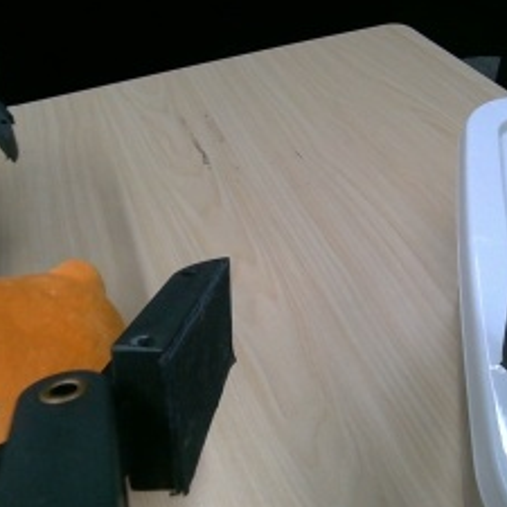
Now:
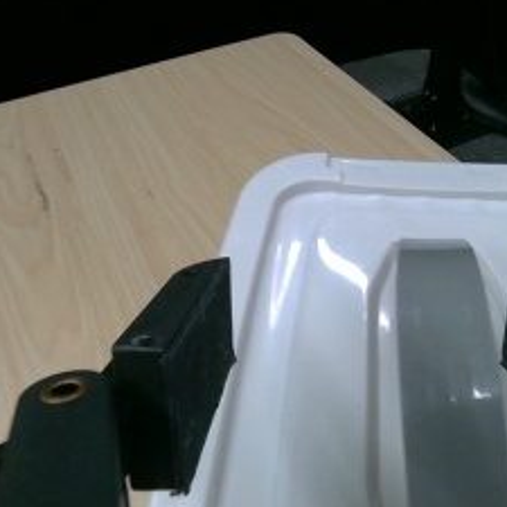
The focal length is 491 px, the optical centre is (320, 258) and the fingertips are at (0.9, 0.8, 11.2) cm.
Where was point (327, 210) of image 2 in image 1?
out of view
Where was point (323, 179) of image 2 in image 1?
out of view
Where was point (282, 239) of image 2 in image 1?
out of view
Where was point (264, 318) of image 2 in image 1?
out of view
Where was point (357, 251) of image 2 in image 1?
out of view
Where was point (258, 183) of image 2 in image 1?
[480, 116]
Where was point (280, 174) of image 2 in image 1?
[496, 111]
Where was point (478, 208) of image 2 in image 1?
out of view
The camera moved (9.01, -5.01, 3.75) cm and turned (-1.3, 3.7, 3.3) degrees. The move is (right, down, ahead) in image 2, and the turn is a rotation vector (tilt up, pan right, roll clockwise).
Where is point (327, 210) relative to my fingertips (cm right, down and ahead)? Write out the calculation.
Match in image 1: out of view, so can't triangulate
Estimated depth ~ 21.8 cm
Right of the camera = (x - centre x) * depth / focal length = (327 - 320) * 21.8 / 491 = 0.3 cm
Down from the camera = (y - centre y) * depth / focal length = (210 - 258) * 21.8 / 491 = -2.1 cm
From the fingertips = (right, down, depth) - fingertips = (0.3, -2.1, 21.8) - (0.9, 0.8, 11.2) = (-0.6, -2.9, 10.6) cm
Between the fingers? no
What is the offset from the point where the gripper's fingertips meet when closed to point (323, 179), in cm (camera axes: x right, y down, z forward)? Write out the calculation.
Match in image 1: out of view, so can't triangulate
Estimated depth ~ 22.3 cm
Right of the camera = (x - centre x) * depth / focal length = (323 - 320) * 22.3 / 491 = 0.1 cm
Down from the camera = (y - centre y) * depth / focal length = (179 - 258) * 22.3 / 491 = -3.6 cm
From the fingertips = (right, down, depth) - fingertips = (0.1, -3.6, 22.3) - (0.9, 0.8, 11.2) = (-0.8, -4.4, 11.1) cm
Between the fingers? no
